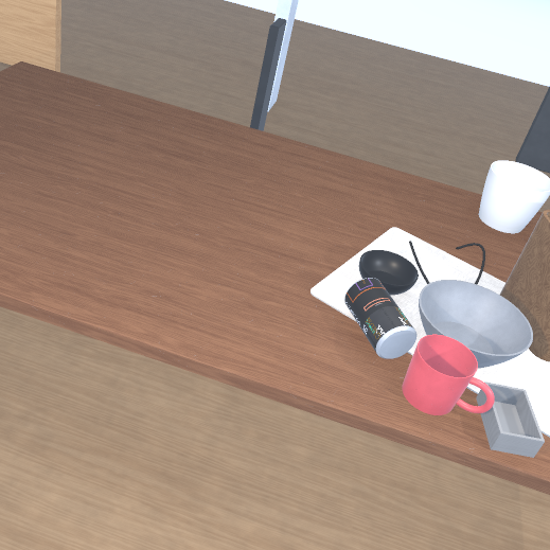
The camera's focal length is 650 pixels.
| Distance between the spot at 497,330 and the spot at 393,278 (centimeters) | 19.2 cm |
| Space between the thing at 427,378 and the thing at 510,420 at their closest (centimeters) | 0.5 cm |
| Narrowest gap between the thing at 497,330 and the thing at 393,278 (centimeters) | 3.4 cm |
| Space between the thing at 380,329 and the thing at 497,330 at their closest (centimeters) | 2.3 cm |
